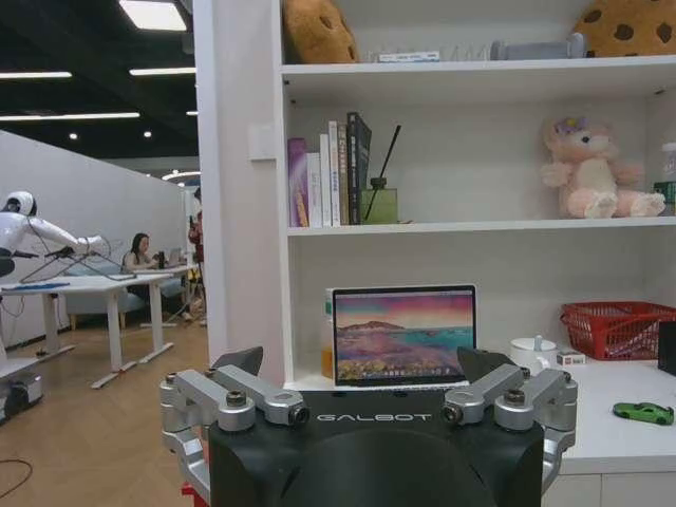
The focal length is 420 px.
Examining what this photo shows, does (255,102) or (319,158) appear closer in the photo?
(319,158)

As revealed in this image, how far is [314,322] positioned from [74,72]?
5.947m

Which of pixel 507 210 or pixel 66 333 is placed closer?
pixel 507 210

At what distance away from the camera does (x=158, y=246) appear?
576.0 centimetres

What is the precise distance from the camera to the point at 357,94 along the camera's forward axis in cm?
103.3

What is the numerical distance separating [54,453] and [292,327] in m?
1.985

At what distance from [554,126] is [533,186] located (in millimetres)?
163

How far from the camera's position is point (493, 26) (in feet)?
3.647

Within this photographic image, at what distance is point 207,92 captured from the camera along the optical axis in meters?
1.125

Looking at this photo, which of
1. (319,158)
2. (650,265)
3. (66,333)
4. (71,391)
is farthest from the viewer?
(66,333)

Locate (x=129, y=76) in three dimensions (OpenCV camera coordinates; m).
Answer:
(-2.895, -2.528, 5.686)

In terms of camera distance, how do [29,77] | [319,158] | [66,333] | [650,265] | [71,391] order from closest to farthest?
[319,158], [650,265], [71,391], [66,333], [29,77]

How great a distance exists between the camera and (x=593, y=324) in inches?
39.51

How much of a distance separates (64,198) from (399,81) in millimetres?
4588

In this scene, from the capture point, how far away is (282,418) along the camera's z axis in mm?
140

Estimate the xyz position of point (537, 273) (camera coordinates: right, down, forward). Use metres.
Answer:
(0.555, 0.037, 1.162)

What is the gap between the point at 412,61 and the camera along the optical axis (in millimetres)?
973

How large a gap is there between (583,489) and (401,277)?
0.658 m

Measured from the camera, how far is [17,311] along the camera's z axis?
12.948 feet

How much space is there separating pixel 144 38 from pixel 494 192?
5995mm

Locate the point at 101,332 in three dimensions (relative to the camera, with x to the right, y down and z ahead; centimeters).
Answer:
(-268.8, 82.0, 467.8)

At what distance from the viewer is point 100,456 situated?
207.8 cm

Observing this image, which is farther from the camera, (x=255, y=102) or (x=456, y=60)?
(x=255, y=102)
